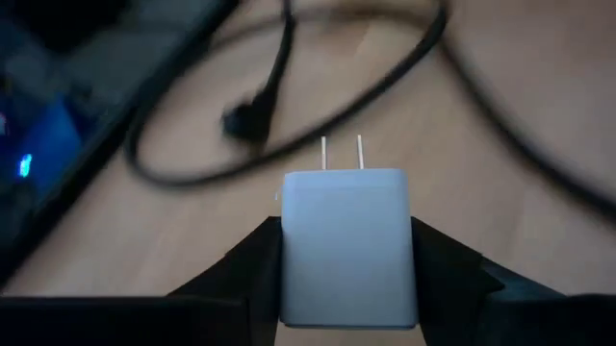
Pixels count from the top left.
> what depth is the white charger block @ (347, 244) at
approximately 9.0 cm
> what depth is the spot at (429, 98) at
approximately 21.8 cm
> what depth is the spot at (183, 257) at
approximately 21.1 cm
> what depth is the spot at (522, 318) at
approximately 5.0 cm
